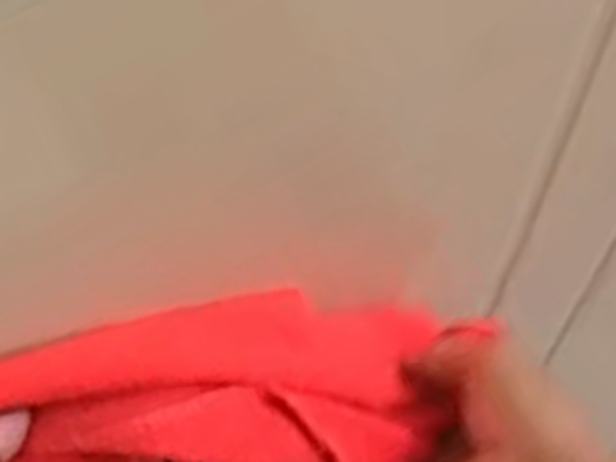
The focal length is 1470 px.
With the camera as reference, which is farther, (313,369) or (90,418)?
(313,369)

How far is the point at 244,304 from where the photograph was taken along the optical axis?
0.529 m

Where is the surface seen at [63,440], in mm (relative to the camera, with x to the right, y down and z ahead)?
(-82, 71, 492)

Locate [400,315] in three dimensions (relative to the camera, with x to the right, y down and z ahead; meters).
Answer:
(0.041, 0.038, 0.658)

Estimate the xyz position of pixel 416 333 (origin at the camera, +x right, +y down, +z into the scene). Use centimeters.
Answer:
(4.8, 4.6, 65.8)

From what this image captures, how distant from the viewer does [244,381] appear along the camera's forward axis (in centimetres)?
51.6

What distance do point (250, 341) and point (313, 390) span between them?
3.3cm

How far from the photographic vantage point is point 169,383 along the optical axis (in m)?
0.503

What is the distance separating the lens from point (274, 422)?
519 millimetres

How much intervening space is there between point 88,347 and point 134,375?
0.061 feet

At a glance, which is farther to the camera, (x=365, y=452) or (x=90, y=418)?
(x=365, y=452)

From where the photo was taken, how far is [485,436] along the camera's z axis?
1.818ft

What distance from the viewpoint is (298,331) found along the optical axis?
21.78 inches

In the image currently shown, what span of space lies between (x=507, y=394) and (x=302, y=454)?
0.271 ft

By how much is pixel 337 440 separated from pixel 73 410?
0.101m

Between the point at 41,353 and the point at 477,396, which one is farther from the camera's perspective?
the point at 477,396

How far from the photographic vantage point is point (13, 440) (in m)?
0.488

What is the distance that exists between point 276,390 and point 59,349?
0.082m

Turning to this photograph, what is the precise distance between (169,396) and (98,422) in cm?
2.6

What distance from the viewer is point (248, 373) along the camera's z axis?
0.519 metres

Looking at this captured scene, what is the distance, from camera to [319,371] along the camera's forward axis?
1.816 ft
